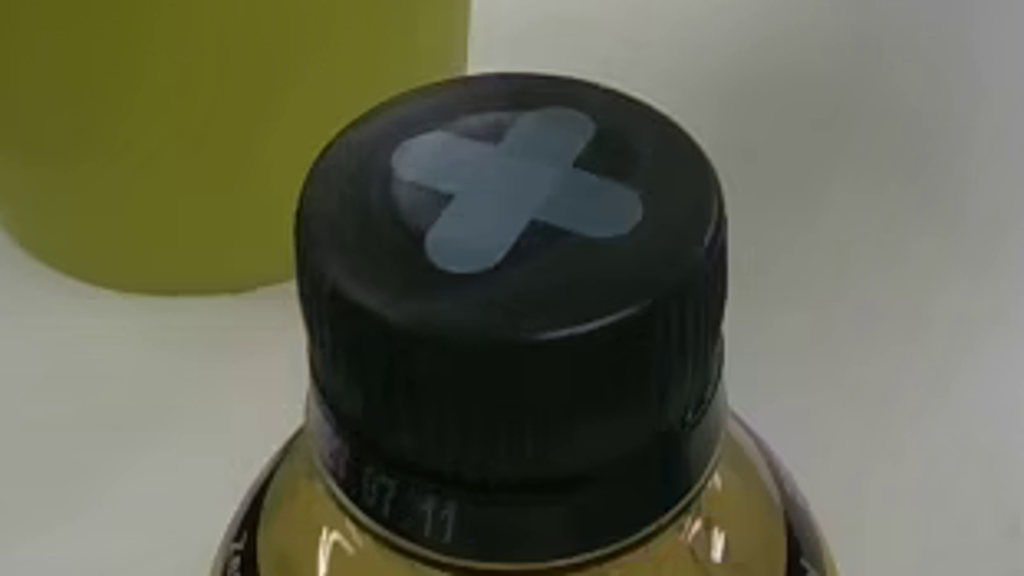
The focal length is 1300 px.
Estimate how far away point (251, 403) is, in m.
0.348
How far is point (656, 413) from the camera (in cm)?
8.6
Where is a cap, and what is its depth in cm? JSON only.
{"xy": [488, 317], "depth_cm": 8.0}
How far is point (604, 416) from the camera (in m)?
0.084
